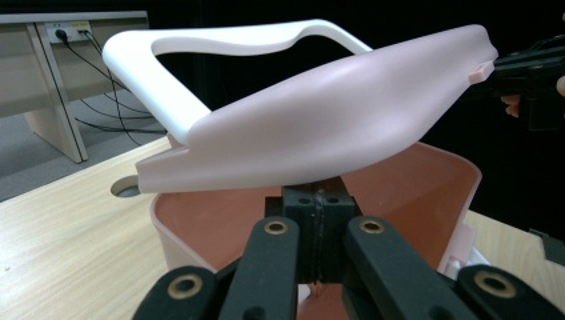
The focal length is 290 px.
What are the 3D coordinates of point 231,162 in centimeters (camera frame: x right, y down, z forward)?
(-1.7, 0.1, 9.6)

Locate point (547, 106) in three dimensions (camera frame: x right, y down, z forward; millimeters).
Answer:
(181, -36, 195)

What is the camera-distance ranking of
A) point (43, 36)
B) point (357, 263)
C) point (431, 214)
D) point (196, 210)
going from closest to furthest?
1. point (357, 263)
2. point (196, 210)
3. point (431, 214)
4. point (43, 36)

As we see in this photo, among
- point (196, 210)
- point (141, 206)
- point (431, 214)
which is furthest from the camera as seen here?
point (141, 206)

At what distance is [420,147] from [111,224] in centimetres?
33.5

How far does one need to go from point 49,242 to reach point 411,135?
0.358 metres

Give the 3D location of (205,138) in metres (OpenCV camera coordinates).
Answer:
(-0.026, -0.007, 0.098)

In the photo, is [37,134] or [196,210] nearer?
[196,210]

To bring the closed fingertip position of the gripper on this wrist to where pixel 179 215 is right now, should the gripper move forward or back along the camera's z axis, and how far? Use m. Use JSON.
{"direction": "forward", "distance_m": 0.088}

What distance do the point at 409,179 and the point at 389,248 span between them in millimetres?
240

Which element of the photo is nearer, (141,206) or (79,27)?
(141,206)

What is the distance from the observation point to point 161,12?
45.85 inches

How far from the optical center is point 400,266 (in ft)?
0.184

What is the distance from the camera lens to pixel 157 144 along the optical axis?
47.8 cm

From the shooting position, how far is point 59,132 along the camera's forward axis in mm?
1418

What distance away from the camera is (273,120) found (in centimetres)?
8.3

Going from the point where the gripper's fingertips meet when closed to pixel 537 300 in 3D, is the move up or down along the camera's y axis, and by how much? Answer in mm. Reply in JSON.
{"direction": "down", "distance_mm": 17}

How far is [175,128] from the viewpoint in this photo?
0.107 meters

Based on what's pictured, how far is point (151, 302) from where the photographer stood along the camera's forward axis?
0.051m

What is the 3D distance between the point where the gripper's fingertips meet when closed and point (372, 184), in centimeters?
21.6

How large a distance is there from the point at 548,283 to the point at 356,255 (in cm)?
35.8

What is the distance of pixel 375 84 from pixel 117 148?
1767mm

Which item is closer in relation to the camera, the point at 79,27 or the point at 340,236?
the point at 340,236

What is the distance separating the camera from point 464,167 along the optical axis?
0.770 ft

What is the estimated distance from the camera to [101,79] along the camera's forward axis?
54.37 inches

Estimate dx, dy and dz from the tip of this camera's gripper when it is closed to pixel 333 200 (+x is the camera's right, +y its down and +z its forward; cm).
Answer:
(0.4, 0.5, -3.1)

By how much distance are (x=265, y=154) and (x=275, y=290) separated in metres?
0.045
